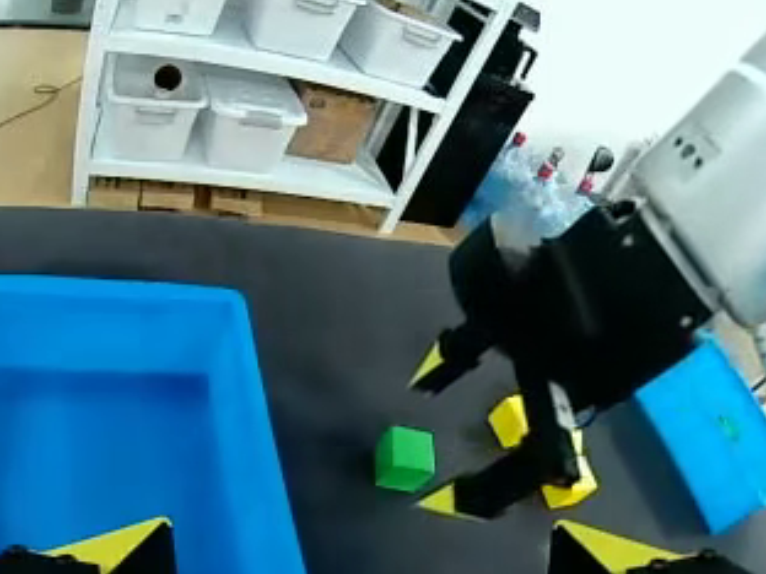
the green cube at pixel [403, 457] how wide 4 cm.
